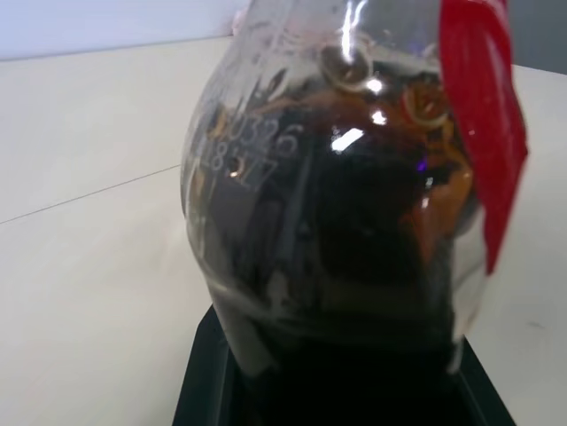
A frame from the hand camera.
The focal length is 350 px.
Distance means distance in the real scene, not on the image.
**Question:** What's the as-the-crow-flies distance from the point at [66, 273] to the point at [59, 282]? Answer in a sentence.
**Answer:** The distance of the point at [66, 273] from the point at [59, 282] is about 0.2 in.

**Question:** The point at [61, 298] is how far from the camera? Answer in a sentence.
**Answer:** The range from the camera to the point at [61, 298] is 6.3 in.

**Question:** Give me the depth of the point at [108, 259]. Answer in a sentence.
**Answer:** The point at [108, 259] appears at a camera distance of 7.1 in.

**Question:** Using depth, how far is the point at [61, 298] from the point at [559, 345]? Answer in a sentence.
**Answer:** The estimated distance from the point at [559, 345] to the point at [61, 298] is 8.9 in.

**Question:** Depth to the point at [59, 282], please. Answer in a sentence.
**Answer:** The depth of the point at [59, 282] is 6.5 in.

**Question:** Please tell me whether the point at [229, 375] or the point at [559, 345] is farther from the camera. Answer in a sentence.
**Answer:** Of the point at [229, 375] and the point at [559, 345], the more distant from the viewpoint is the point at [559, 345].

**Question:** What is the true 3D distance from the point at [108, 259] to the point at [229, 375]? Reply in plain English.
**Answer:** Straight-line distance, the point at [108, 259] to the point at [229, 375]: 5.7 in.

